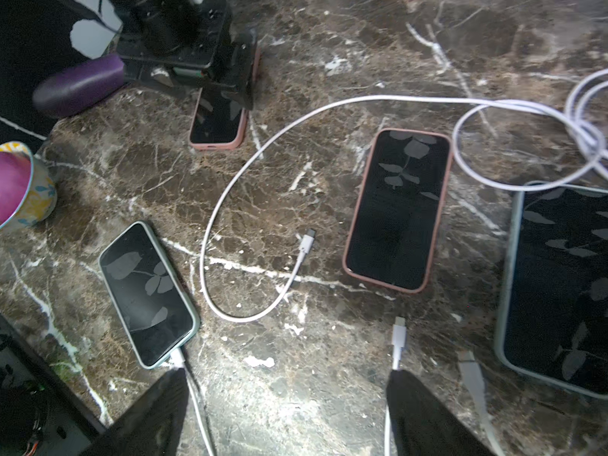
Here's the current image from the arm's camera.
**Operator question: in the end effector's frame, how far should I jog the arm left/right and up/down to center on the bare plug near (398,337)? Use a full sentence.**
The alignment correction needed for the bare plug near (398,337) in the end effector's frame is 98 mm right and 85 mm down.

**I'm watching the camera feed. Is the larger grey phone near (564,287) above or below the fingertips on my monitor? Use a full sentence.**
The larger grey phone near (564,287) appears above the fingertips in the 2D image.

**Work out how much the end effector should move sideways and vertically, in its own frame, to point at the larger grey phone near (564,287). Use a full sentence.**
Aligning the claw with the larger grey phone near (564,287) in the tool frame takes 220 mm right and 37 mm down.

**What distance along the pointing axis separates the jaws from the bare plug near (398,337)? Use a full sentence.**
The approach-axis offset between the TCP and the bare plug near (398,337) is 98 mm.

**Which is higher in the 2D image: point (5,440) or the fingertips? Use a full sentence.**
The fingertips are higher in the 2D image.

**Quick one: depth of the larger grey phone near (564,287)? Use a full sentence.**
The larger grey phone near (564,287) appears at a camera distance of 201 mm.

